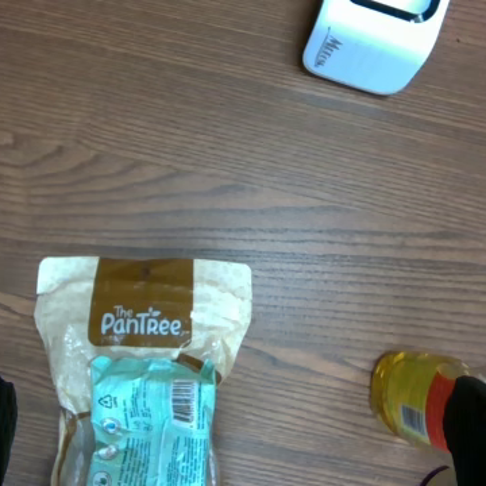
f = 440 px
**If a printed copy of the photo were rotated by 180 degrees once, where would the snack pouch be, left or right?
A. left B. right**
B.

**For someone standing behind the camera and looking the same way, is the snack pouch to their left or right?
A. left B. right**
A.

